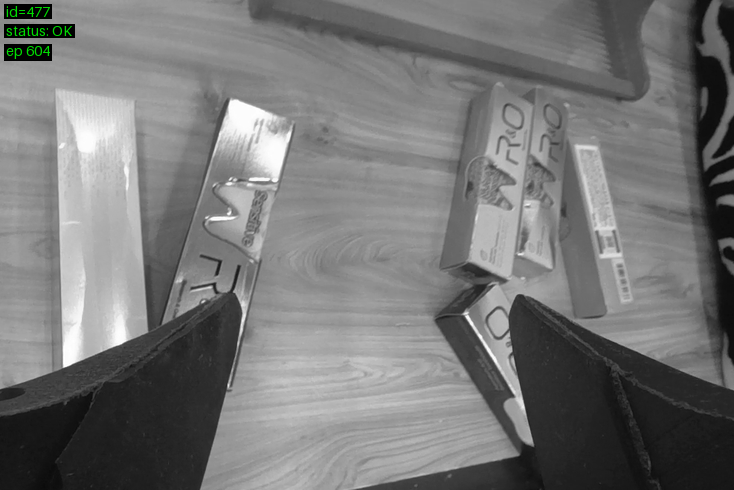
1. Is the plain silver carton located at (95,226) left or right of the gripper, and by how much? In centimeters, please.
left: 14.8 centimetres
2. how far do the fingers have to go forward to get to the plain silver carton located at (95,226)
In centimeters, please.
8.8 centimetres
